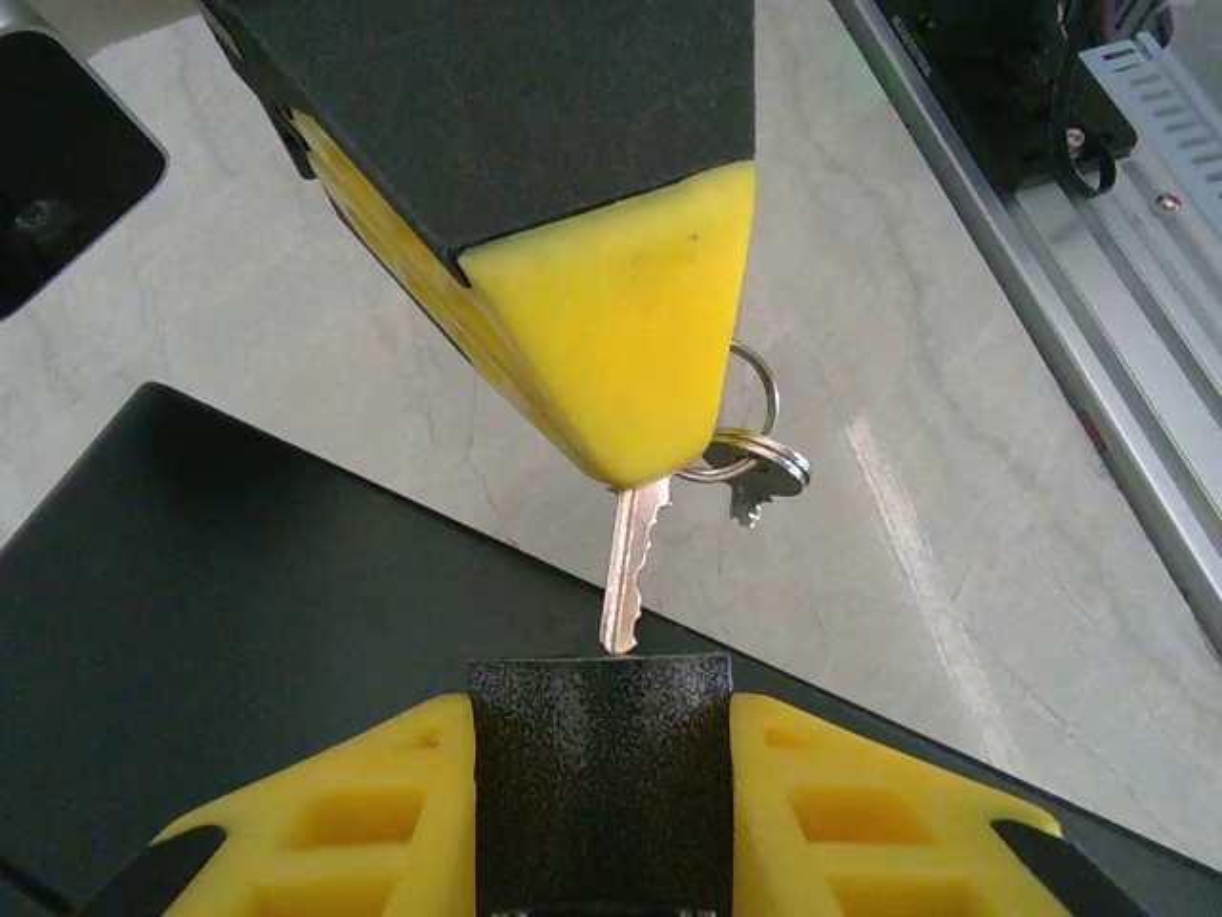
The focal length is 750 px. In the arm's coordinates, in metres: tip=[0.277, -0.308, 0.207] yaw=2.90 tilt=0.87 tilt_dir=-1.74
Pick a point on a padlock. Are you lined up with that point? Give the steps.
Padlock: pixel (602, 765)
Spot straight below the gripper: (606, 744)
Offset right in the image ≈ 0.000 m
Offset up in the image ≈ -0.002 m
Image right, in the arm's axes = (cos(yaw), sin(yaw)) = (cos(2.90), sin(2.90)) = (-0.971, 0.239)
Image up, in the arm's axes = (-sin(yaw), cos(yaw)) = (-0.239, -0.971)
Move = offset right × image right + offset up × image up = 0.000 × (-0.971, 0.239) + (-0.002) × (-0.239, -0.971) = (0.000, 0.002) m
Goal = tip + move = (0.277, -0.308) + (0.000, 0.002) = (0.277, -0.306) m
Distance to move = √(0.000² + 0.002²) = 0.002 m
Lined up (within 0.02 m)? 0.002 < 0.02, so yes
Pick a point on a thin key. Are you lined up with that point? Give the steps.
Thin key: pixel (631, 564)
Spot straight below the gripper: (606, 744)
Offset right in the image ≈ 0.004 m
Offset up in the image ≈ 0.022 m
Image right, in the arm's axes = (cos(yaw), sin(yaw)) = (cos(2.90), sin(2.90)) = (-0.971, 0.239)
Image up, in the arm's axes = (-sin(yaw), cos(yaw)) = (-0.239, -0.971)
Move = offset right × image right + offset up × image up = 0.004 × (-0.971, 0.239) + 0.022 × (-0.239, -0.971) = (-0.009, -0.020) m
Goal = tip + move = (0.277, -0.308) + (-0.009, -0.020) = (0.268, -0.328) m
Distance to move = √((-0.009)² + (-0.020)²) = 0.022 m
Lined up (within 0.02 m)? 0.022 ≥ 0.02, so no
